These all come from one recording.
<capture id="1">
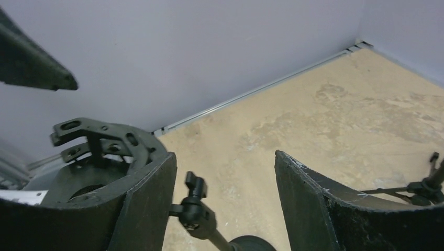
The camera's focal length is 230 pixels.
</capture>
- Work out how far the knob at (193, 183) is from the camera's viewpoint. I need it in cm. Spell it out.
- seventeen centimetres
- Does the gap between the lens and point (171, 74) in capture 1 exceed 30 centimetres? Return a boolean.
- true
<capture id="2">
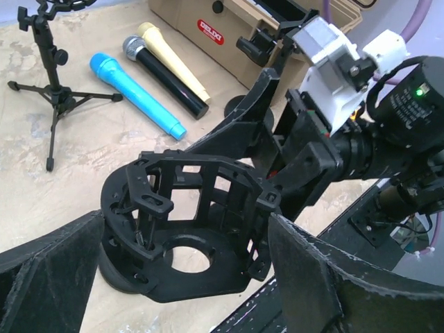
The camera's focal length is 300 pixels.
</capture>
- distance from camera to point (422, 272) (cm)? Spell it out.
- fifty-seven centimetres
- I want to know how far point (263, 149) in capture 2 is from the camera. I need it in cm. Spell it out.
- twenty-eight centimetres
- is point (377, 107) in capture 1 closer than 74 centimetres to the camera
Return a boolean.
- true
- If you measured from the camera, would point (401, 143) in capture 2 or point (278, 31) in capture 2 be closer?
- point (401, 143) in capture 2
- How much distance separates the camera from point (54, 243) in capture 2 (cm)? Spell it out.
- nine centimetres
